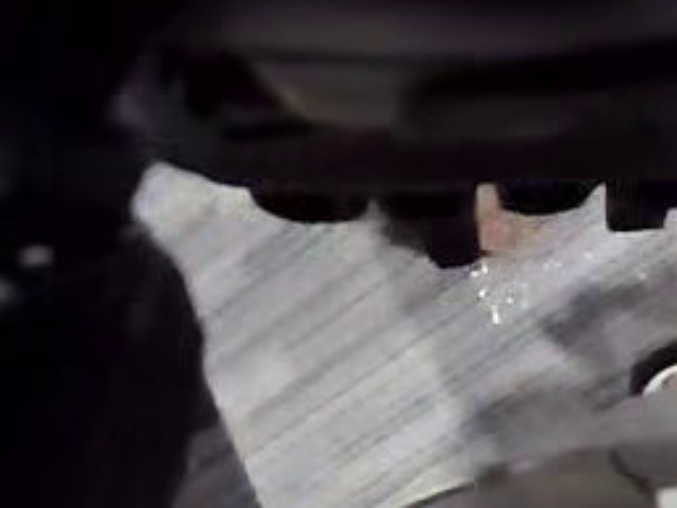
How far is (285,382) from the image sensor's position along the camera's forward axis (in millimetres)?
774

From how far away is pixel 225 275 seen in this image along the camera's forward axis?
0.82 metres

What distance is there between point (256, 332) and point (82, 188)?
74.3 centimetres

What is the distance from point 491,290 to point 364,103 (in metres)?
0.65

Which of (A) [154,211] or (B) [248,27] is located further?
(A) [154,211]

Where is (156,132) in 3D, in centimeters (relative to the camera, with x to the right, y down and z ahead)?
(-1.4, -0.9, 6.4)

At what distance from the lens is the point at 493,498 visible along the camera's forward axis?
0.462 ft

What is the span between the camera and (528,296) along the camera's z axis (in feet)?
2.22

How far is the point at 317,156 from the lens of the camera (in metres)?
0.07

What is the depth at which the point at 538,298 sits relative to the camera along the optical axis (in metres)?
0.67

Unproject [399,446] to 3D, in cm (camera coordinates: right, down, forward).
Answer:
(5.4, 17.8, 71.1)

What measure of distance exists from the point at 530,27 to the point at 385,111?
1.3 cm

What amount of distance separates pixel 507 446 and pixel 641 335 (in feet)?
0.48

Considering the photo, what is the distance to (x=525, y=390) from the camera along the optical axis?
2.181ft

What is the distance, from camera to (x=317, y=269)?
2.543ft

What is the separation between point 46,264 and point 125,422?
0.01 meters

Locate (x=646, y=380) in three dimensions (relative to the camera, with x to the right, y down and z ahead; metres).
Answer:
(0.249, 0.103, 0.620)

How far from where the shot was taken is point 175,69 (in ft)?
0.19

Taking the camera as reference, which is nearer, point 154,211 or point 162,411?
point 162,411

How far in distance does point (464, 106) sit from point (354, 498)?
0.71 metres
